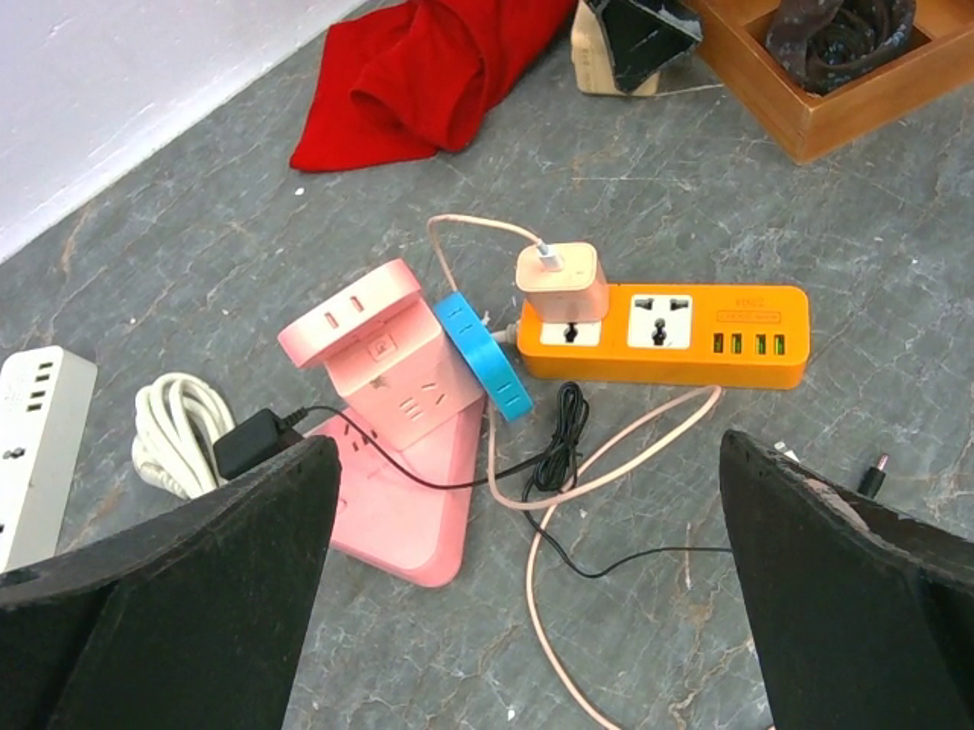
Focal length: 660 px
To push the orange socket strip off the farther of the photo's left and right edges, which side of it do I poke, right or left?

Right

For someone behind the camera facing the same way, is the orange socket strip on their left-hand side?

No

